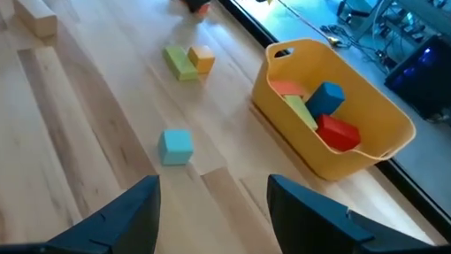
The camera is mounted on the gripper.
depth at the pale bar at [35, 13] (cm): 36.6
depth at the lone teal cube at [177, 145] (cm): 30.6
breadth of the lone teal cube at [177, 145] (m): 0.037
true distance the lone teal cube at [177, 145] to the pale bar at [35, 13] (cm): 25.6
